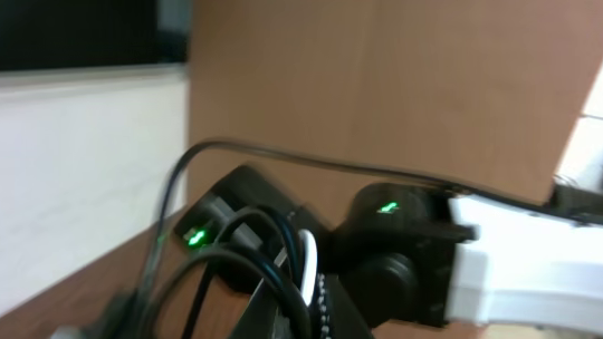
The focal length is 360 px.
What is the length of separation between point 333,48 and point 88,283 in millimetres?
670

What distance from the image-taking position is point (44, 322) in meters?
0.597

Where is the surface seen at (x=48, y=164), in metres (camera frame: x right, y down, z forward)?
(-0.424, -0.008, 0.605)

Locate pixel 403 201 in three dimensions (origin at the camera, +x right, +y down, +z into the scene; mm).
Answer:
(63, 20, 225)

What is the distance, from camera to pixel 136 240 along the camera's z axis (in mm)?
848

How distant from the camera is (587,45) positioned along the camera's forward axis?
1.964 feet

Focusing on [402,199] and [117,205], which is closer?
[402,199]

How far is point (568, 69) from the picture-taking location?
61.8 centimetres

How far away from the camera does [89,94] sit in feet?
2.113

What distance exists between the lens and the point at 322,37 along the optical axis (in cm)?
74.6

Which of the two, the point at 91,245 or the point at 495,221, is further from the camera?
the point at 91,245

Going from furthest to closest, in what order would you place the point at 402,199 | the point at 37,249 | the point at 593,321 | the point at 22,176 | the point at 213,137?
the point at 213,137
the point at 37,249
the point at 22,176
the point at 402,199
the point at 593,321

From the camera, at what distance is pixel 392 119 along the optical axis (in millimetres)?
748

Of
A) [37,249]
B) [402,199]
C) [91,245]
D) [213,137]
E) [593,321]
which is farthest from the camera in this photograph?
[213,137]

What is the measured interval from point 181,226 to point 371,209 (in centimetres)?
11.5

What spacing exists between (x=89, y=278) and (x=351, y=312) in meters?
0.786

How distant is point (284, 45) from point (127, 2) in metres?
0.329

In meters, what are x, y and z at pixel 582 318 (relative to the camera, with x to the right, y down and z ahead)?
(0.138, 0.073, 0.175)

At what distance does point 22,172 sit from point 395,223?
0.616 meters

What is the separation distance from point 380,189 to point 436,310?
8.8cm

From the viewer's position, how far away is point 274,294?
3.16 inches

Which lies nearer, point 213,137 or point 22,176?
point 22,176

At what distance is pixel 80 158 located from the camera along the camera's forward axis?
663 millimetres
